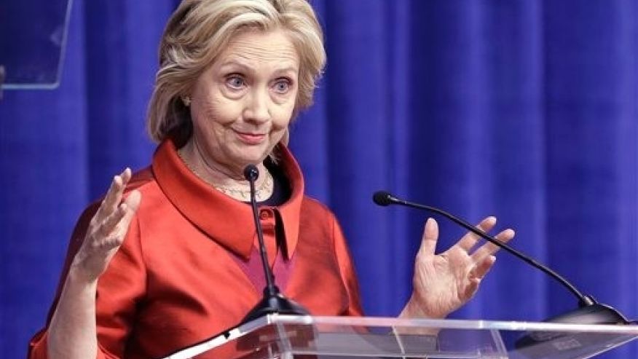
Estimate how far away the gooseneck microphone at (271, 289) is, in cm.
724.3
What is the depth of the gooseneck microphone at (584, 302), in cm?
754.1
